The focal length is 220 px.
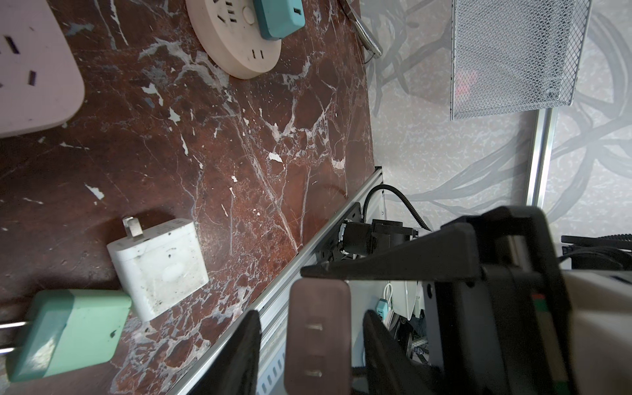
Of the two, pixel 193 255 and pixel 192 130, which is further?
pixel 192 130

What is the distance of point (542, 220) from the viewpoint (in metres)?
0.09

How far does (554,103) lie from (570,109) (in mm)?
92

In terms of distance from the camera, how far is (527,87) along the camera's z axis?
0.44 metres

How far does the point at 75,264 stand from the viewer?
0.506 feet

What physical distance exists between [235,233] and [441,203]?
0.62m

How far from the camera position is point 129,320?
0.594 feet

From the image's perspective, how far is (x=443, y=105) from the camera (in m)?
0.57

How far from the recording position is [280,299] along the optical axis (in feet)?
1.09

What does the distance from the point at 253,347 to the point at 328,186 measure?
369mm

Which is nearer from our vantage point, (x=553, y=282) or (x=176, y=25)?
(x=553, y=282)

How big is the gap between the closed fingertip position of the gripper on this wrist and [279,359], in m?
0.30

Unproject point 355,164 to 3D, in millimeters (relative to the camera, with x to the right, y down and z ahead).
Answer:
(101, -76, 548)

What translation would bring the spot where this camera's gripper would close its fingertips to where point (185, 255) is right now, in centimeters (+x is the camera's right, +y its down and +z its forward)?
(-10.7, -0.5, 9.1)

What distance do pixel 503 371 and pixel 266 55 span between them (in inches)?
11.73

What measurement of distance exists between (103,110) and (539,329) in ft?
0.88

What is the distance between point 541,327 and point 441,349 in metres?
0.06

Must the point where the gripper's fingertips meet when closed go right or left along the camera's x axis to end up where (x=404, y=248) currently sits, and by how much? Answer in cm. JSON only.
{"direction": "right", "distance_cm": 4.0}

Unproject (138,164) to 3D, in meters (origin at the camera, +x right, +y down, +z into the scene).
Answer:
(-0.145, -0.025, 0.182)

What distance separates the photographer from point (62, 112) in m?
0.13

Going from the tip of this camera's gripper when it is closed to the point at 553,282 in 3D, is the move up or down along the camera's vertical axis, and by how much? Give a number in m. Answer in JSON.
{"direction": "up", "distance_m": 0.022}

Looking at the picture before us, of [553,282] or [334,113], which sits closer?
[553,282]

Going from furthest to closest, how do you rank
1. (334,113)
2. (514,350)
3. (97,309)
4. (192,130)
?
(334,113) > (192,130) > (97,309) > (514,350)

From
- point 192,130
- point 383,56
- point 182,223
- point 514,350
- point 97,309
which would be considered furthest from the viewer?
point 383,56

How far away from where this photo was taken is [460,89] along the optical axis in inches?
18.42

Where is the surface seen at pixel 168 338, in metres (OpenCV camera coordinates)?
(-0.136, 0.123, 0.206)

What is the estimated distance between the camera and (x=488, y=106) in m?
0.47
